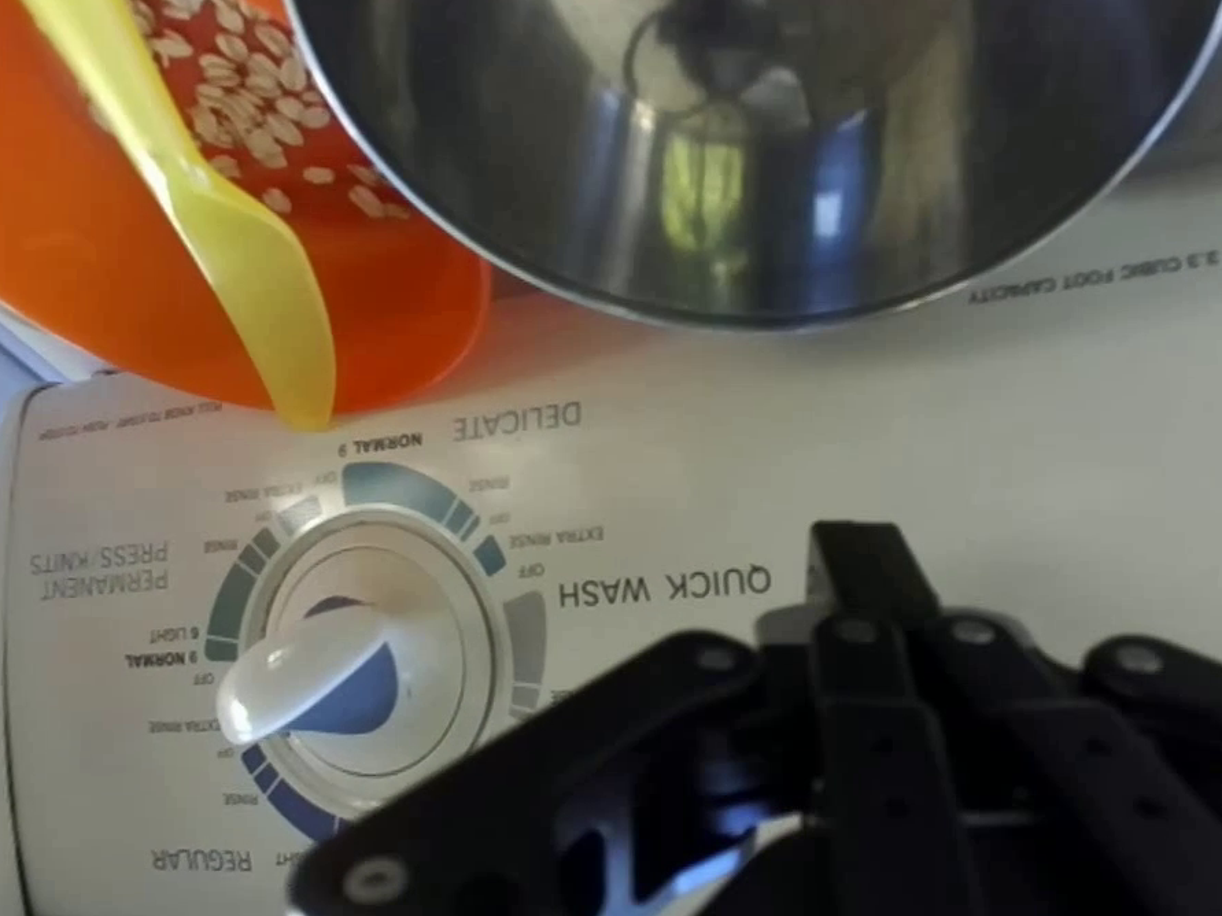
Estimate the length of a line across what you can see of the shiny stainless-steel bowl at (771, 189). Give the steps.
Real size ≈ 11.3 cm
Edge pixels: (369, 157), (1139, 157)
Size in the image = 1139 - 369 = 770 px
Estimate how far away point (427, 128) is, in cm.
15.5
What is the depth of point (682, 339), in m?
0.214
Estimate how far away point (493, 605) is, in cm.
22.3
